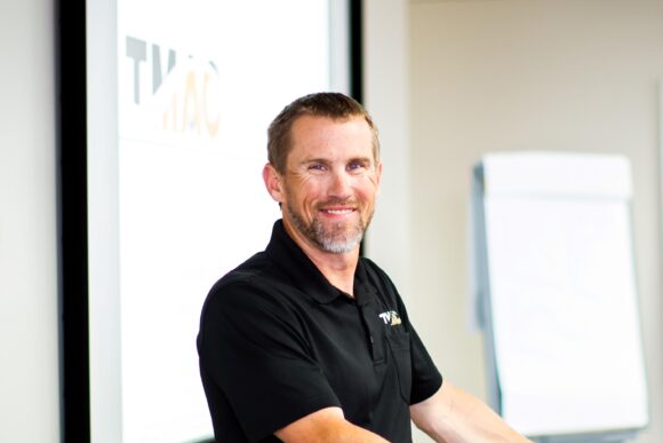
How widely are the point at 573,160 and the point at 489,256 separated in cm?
55

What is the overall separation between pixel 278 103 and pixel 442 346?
81.7 inches

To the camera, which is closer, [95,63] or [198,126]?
[95,63]

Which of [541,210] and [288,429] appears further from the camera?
[541,210]

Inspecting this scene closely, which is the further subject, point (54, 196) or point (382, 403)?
point (54, 196)

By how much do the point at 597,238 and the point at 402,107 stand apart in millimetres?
843

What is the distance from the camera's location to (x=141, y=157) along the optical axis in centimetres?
250

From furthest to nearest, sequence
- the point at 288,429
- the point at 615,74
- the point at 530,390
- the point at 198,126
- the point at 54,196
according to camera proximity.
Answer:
the point at 615,74 > the point at 530,390 > the point at 198,126 > the point at 54,196 > the point at 288,429

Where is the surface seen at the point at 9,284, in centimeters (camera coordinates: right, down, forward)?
(-55, 11, 207)

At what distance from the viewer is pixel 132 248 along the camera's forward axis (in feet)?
8.08

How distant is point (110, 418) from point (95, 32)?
2.45 feet

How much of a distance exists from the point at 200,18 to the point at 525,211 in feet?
5.83

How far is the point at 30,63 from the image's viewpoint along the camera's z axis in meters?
2.14

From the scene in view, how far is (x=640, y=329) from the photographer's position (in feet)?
14.9

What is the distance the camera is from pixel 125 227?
244 cm

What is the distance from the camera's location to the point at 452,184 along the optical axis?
5.07 metres

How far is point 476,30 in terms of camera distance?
16.6 ft

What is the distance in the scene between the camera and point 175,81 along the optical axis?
265 centimetres

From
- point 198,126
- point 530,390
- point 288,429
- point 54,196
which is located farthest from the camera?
point 530,390

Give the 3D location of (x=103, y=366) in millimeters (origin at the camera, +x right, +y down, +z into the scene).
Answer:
(-442, 282, 2331)

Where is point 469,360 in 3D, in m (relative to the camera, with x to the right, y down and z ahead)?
(0.58, 0.58, 5.02)

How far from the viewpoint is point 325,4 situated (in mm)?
3621

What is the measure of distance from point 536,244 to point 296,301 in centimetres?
257
